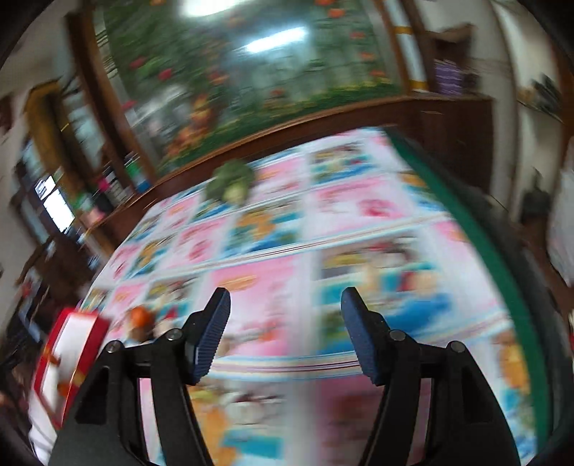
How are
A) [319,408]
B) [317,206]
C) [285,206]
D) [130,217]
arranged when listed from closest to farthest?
[319,408], [317,206], [285,206], [130,217]

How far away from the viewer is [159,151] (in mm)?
1319

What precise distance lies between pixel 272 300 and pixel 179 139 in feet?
4.64

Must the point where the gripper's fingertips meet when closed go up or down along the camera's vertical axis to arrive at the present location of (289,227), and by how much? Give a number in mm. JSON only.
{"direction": "up", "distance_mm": 50}

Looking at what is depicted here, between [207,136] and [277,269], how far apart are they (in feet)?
4.23

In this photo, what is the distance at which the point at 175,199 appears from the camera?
0.62 metres

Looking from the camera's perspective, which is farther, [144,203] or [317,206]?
[144,203]

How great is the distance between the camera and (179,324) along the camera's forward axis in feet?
0.79

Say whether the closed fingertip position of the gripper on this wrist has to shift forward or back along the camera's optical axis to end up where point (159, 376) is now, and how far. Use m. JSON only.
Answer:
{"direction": "back", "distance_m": 0.078}

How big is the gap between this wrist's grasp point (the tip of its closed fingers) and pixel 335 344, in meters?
0.08

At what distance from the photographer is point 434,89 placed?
0.89m

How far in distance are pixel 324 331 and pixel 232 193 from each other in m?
0.32

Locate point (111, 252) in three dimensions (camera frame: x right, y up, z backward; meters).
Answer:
(-1.787, -0.162, -1.761)

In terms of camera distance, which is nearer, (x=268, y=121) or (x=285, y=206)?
(x=285, y=206)

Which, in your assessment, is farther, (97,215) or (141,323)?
(97,215)

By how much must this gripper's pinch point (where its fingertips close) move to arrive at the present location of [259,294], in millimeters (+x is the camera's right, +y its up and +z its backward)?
(-29, -28, -110)

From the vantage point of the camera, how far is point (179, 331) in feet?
0.25

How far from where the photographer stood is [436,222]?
21.9 centimetres

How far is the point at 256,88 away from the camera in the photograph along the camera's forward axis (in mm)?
1072

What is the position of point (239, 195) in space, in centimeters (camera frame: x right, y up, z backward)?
(-8.8, 7.8, -41.6)

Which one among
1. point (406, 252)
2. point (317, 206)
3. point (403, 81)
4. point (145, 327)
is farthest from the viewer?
point (403, 81)

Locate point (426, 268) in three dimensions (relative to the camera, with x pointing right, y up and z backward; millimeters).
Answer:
(139, -31, -183)

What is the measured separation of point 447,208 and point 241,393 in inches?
12.24

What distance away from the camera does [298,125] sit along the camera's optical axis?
3.634 feet

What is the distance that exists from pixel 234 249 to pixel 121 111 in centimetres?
158.6

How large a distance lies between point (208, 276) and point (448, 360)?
0.959 ft

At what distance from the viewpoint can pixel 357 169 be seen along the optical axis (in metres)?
0.38
